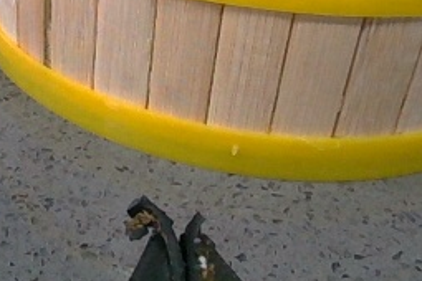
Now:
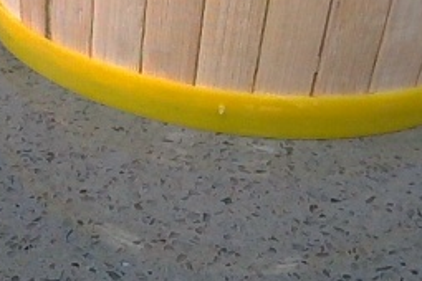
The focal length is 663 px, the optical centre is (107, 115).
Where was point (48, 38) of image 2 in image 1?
[47, 66]
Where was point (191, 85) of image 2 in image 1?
[202, 123]
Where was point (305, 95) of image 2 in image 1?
[326, 135]
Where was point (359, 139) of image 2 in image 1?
[383, 181]
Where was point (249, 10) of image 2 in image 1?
[267, 47]
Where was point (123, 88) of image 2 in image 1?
[127, 124]
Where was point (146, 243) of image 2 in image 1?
out of view
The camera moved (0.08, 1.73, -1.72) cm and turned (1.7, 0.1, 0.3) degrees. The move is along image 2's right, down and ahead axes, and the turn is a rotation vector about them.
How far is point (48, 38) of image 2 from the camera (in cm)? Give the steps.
Same point in image 1: (47, 66)
Lens distortion: small
Without the rotation = (47, 66) rotated by (-1.7, -0.1, -0.3) degrees = (46, 86)
Disparity in y = 86 - 38 = 48 px
Pixels from centre = 86 - 115 = -29 px
Depth = (focal length · move down - pixels from centre · move ahead) / disparity = (663 · 1.73 - (-29) · (-1.72)) / 48 = (1146.99 - 49.88) / 48 = 1097.11 / 48 = 22.9 cm
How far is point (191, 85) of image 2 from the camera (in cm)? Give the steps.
Same point in image 1: (202, 123)
Lens distortion: small
Without the rotation = (202, 123) rotated by (-1.7, -0.1, -0.3) degrees = (201, 142)
Disparity in y = 142 - 85 = 57 px
Pixels from centre = 142 - 115 = 27 px
Depth = (focal length · move down - pixels from centre · move ahead) / disparity = (663 · 1.73 - 27 · (-1.72)) / 57 = (1146.99 - (-46.44)) / 57 = 1193.43 / 57 = 20.9 cm
